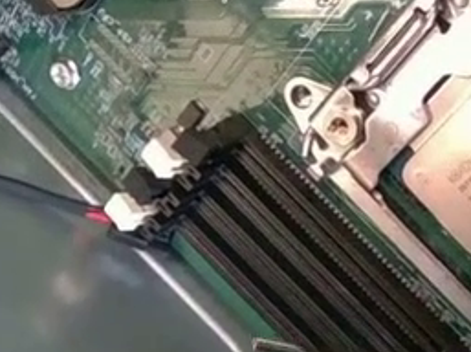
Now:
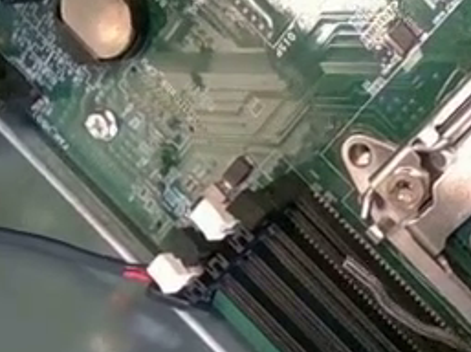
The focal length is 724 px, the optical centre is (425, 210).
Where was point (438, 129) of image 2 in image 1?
[369, 67]
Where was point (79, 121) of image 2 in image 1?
[44, 71]
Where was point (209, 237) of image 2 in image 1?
[159, 175]
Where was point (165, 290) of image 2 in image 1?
[122, 228]
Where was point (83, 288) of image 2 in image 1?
[45, 227]
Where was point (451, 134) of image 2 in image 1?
[381, 72]
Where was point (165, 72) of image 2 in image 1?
[121, 21]
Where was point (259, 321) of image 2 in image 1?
[214, 261]
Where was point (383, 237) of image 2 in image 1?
[324, 175]
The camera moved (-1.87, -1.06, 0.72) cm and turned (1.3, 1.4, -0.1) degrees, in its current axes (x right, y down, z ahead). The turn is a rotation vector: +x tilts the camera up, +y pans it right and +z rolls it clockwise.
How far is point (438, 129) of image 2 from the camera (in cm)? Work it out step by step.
Match in image 1: (369, 67)
Lens distortion: small
Without the rotation = (369, 67) rotated by (-1.3, -1.4, 0.1) degrees = (352, 84)
Disparity in x = 352 − 438 = -86 px
Pixels from centre = 352 − 425 = -73 px
Depth = (focal length × move right − pixels from centre × move ahead) ÷ disparity = (724 × (-1.87) − (-73) × 0.72) ÷ (-86) = (-1353.88 − (-52.56)) ÷ (-86) = -1301.32 ÷ (-86) = 15.1 cm
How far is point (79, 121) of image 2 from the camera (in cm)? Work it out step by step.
Match in image 1: (44, 71)
Lens distortion: too large to triangulate
Depth ≈ 18.6 cm
